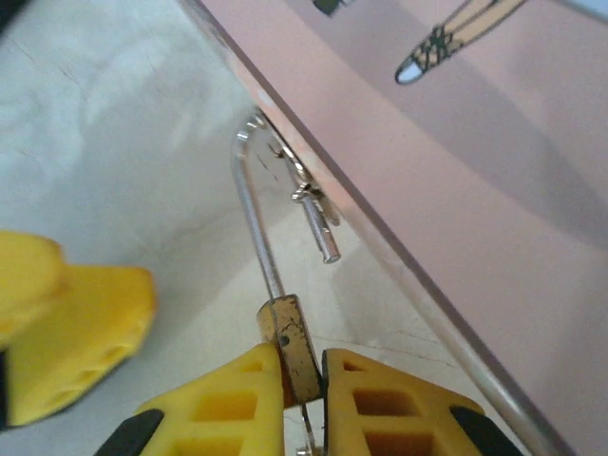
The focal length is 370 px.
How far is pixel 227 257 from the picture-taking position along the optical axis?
16.7 cm

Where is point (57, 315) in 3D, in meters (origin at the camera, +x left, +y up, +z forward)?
(0.085, -0.030, 0.130)

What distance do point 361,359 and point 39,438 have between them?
19.4 cm

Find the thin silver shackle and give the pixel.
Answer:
(249, 199)

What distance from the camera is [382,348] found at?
132 mm

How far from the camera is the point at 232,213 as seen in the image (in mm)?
172

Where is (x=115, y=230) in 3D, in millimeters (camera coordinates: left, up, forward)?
(99, -1, 201)

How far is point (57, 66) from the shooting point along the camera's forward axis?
265 mm

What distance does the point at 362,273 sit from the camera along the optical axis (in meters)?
0.14

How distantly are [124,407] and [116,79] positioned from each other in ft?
0.62

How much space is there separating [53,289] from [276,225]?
0.09 metres

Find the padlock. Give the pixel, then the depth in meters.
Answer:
(291, 332), 0.091 meters

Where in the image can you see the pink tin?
(456, 190)

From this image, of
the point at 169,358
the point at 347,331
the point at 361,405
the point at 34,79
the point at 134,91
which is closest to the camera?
the point at 361,405

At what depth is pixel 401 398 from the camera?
0.07 metres

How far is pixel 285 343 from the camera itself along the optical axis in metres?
0.09

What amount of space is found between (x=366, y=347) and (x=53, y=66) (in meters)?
0.29

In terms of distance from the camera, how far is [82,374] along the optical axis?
0.13 metres

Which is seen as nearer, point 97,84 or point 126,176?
point 126,176

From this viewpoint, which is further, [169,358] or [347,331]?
[169,358]

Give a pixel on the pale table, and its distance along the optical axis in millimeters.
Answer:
(104,114), 229 millimeters
